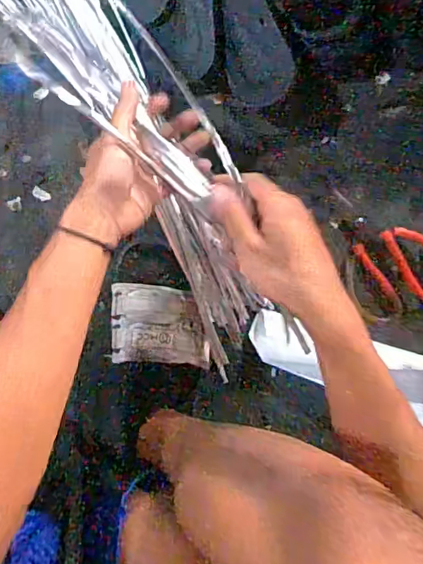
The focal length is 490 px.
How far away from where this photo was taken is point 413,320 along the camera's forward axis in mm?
603

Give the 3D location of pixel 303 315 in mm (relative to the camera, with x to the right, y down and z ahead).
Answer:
(67, 20, 401)

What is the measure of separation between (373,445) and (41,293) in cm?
25.8

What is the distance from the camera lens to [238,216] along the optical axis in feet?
1.311

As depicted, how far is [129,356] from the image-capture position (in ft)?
1.665

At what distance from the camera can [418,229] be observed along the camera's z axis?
58.6cm

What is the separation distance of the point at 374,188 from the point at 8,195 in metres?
0.416

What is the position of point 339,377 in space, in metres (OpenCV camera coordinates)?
(0.090, 0.064, 0.396)

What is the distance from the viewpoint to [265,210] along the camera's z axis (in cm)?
39.2

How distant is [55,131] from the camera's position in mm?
521

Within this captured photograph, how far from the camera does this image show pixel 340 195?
57.0 centimetres

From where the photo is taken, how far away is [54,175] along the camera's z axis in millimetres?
536

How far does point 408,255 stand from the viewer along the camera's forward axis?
1.936 feet

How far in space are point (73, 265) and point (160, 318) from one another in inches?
6.83

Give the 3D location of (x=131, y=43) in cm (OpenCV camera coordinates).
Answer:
(-8.8, -26.9, 50.1)
